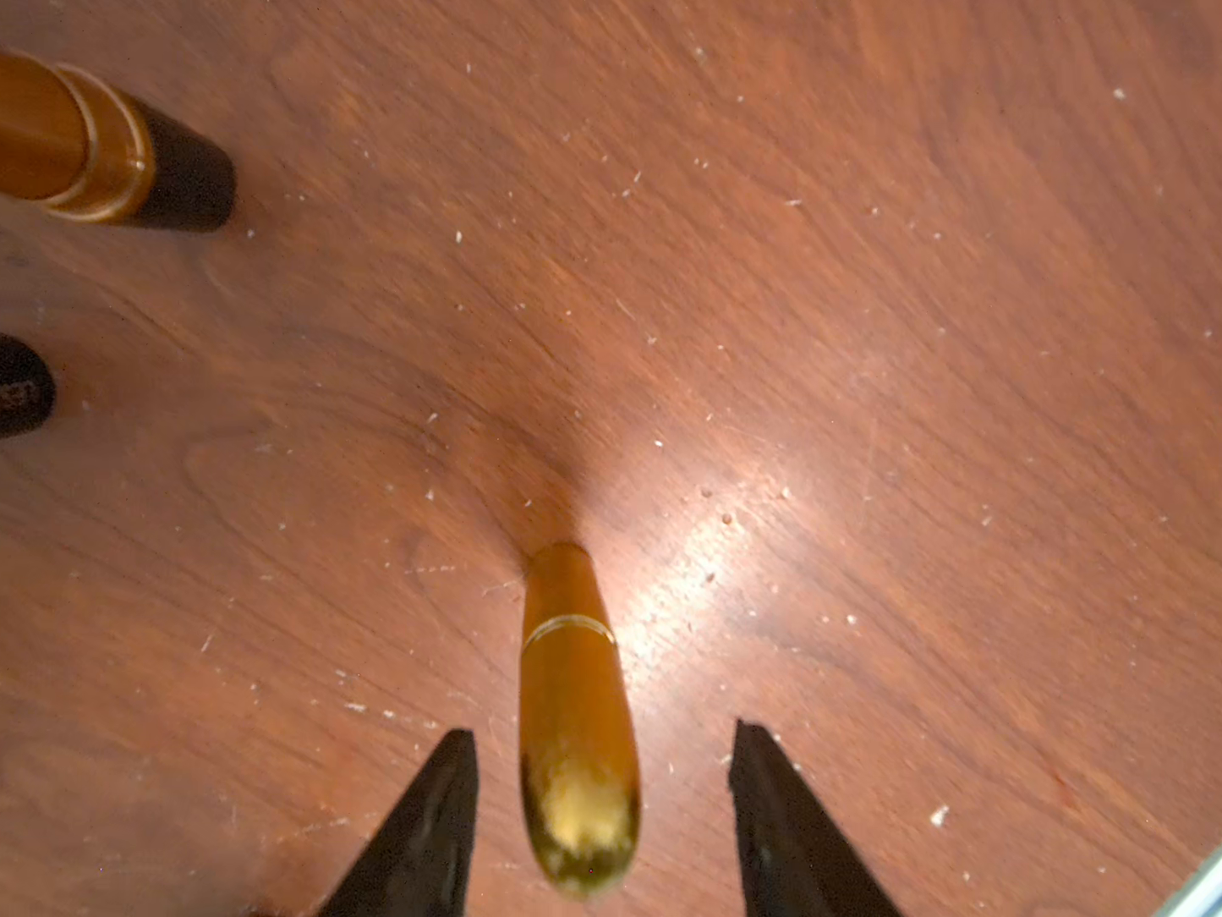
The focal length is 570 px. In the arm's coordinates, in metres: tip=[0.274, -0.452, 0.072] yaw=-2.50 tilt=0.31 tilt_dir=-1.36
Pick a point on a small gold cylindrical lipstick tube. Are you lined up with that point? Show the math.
Small gold cylindrical lipstick tube: pixel (581, 763)
Going straight down, the gripper lands at: (612, 746)
Error right in the image ≈ -0.007 m
Error up in the image ≈ 0.008 m (measured in the arm's xy plane; from this camera angle, the point appears below the landing spot)
Image right, in the arm's axes = (cos(yaw), sin(yaw)) = (cos(-2.50), sin(-2.50)) = (-0.801, -0.598)
Image up, in the arm's axes = (-sin(yaw), cos(yaw)) = (0.598, -0.801)
Move = error right × image right + error up × image up = -0.007 × (-0.801, -0.598) + 0.008 × (0.598, -0.801) = (0.010, -0.002) m
Goal = tip + move = (0.274, -0.452) + (0.010, -0.002) = (0.284, -0.454) m
Distance to move = √(0.010² + (-0.002)²) = 0.010 m
Lined up (within 0.02 m)? 0.010 < 0.02, so yes
